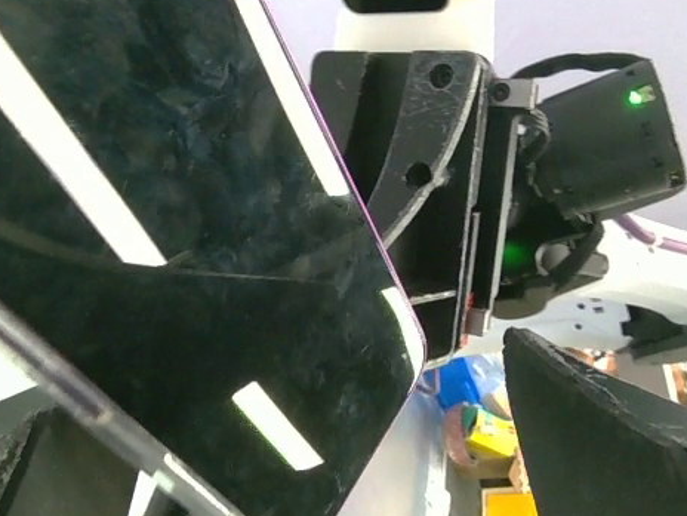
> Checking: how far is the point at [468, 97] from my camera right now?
179 mm
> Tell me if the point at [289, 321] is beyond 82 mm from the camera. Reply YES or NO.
YES
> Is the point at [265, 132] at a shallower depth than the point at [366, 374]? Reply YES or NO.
YES
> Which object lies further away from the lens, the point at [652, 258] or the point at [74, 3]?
the point at [652, 258]
